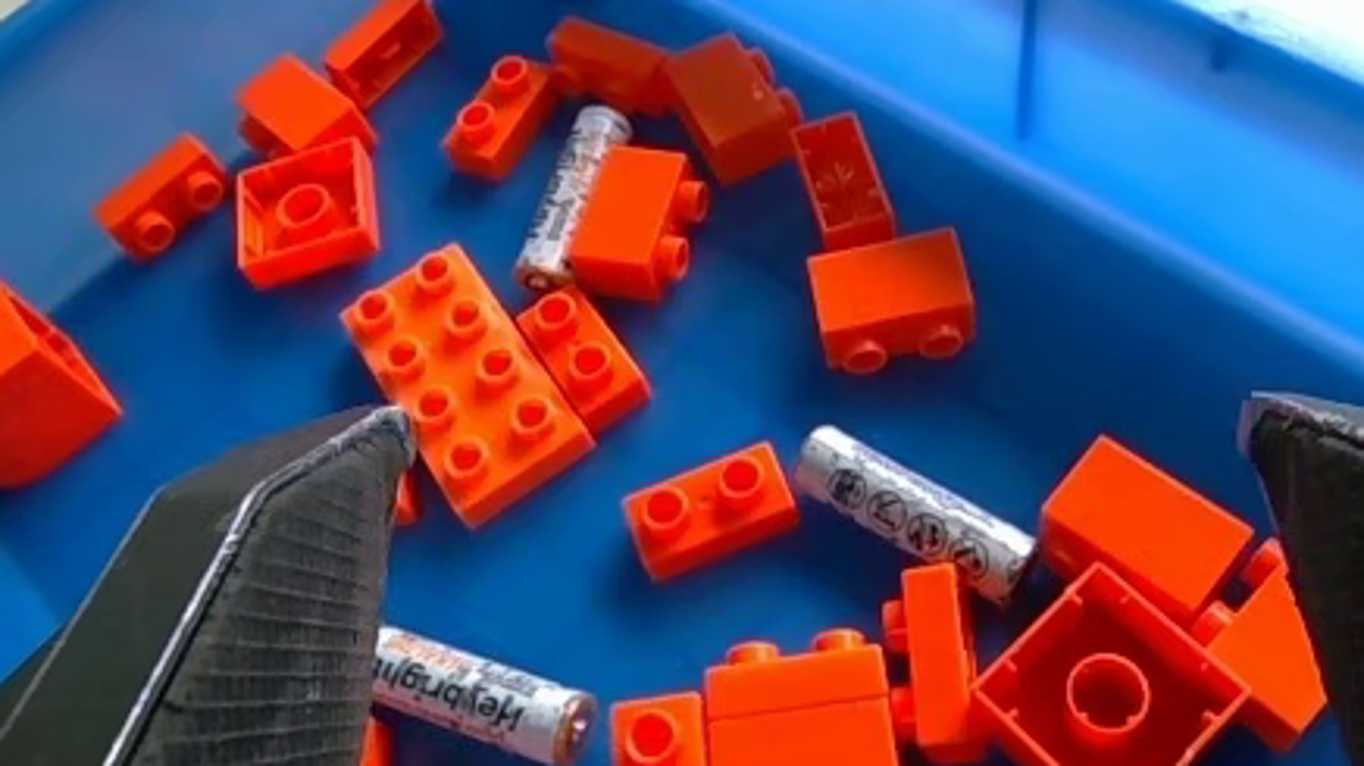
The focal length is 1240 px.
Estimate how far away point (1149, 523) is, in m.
0.199
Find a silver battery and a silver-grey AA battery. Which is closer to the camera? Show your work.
Silver battery: pixel (886, 498), depth ≈ 21.7 cm
Silver-grey AA battery: pixel (602, 129), depth ≈ 27.5 cm
Compare the depths: 21.7 < 27.5
Closer: silver battery
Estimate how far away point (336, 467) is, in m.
0.085
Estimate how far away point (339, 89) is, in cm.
30.7
